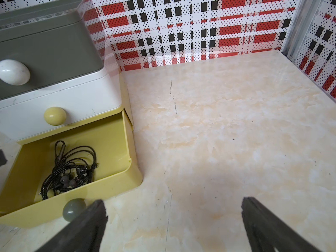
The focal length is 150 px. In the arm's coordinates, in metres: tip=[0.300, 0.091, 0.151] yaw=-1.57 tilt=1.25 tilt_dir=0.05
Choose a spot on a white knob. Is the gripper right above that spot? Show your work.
White knob: pixel (12, 72)
Going straight down, the gripper lands at: (189, 247)
Error right in the image ≈ -0.193 m
Error up in the image ≈ 0.135 m
Image right, in the arm's axes = (cos(yaw), sin(yaw)) = (cos(-1.57), sin(-1.57)) = (0.001, -1.000)
Image up, in the arm's axes = (-sin(yaw), cos(yaw)) = (1.000, 0.001)
Move = error right × image right + error up × image up = -0.193 × (0.001, -1.000) + 0.135 × (1.000, 0.001) = (0.135, 0.193) m
Target = tip + move = (0.300, 0.091) + (0.135, 0.193) = (0.435, 0.284) m
Distance to move = √(0.135² + 0.193²) = 0.236 m
Lined up (within 0.02 m)? 0.236 ≥ 0.02, so no
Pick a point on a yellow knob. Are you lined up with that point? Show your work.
Yellow knob: pixel (54, 116)
Going straight down, the gripper lands at: (189, 247)
Error right in the image ≈ -0.195 m
Error up in the image ≈ 0.140 m
Image right, in the arm's axes = (cos(yaw), sin(yaw)) = (cos(-1.57), sin(-1.57)) = (0.001, -1.000)
Image up, in the arm's axes = (-sin(yaw), cos(yaw)) = (1.000, 0.001)
Move = error right × image right + error up × image up = -0.195 × (0.001, -1.000) + 0.140 × (1.000, 0.001) = (0.140, 0.195) m
Target = tip + move = (0.300, 0.091) + (0.140, 0.195) = (0.440, 0.286) m
Distance to move = √(0.140² + 0.195²) = 0.240 m
Lined up (within 0.02 m)? 0.240 ≥ 0.02, so no
